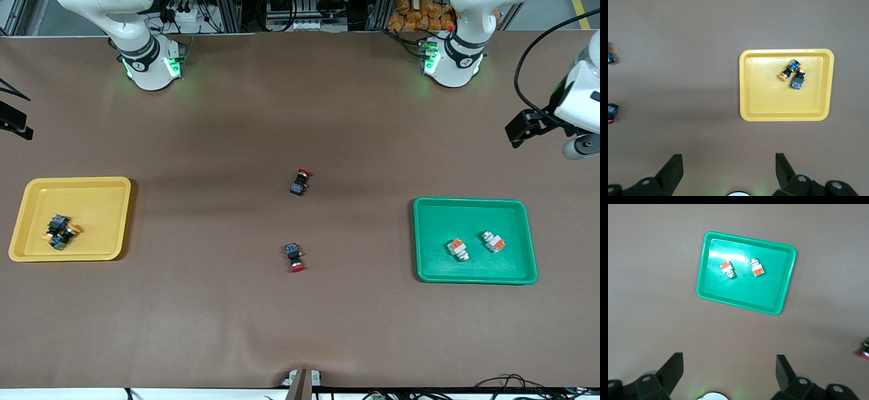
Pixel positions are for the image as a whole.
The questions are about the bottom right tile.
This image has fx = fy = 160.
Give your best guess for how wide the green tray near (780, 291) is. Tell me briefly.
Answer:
It's about 34.0 centimetres across.
